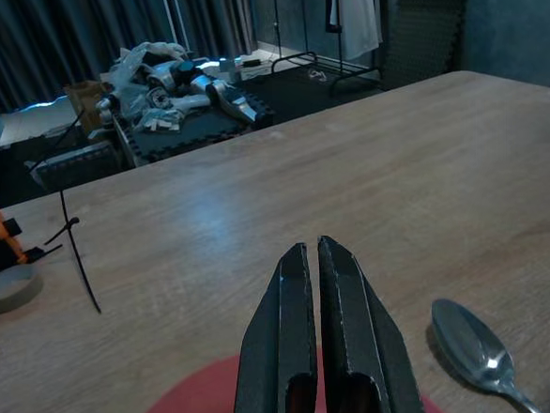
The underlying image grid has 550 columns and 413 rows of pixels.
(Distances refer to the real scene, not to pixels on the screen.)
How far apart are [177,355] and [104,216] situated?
0.24 metres

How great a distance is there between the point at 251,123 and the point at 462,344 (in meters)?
1.12

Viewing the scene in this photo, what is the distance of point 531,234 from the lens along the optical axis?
13.33 inches

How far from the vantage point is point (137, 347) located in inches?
11.52

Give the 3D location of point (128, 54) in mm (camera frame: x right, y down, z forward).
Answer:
(-584, -603, 1547)

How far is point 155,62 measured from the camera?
1.59 meters

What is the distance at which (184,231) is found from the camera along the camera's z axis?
0.41 m

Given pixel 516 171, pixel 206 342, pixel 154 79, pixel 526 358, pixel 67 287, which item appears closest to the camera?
pixel 526 358

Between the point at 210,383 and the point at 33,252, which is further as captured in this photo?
the point at 33,252

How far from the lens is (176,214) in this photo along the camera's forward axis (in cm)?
44.3

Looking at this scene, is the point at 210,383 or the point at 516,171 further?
the point at 516,171

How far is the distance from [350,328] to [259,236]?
0.32m

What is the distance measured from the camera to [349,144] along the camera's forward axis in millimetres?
538

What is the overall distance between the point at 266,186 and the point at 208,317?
0.20m

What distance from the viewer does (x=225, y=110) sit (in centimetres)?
138.3

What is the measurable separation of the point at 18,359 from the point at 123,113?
1.25m

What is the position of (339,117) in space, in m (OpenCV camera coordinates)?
(0.105, -0.143, 0.622)

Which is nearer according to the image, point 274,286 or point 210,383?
point 274,286

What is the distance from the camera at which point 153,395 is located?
25.6 cm

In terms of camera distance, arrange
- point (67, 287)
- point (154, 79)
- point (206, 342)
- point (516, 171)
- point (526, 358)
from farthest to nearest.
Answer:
point (154, 79) → point (516, 171) → point (67, 287) → point (206, 342) → point (526, 358)

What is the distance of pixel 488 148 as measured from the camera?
1.569 ft

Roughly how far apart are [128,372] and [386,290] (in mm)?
202

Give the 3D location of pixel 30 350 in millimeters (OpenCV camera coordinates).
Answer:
(-192, 113, 307)
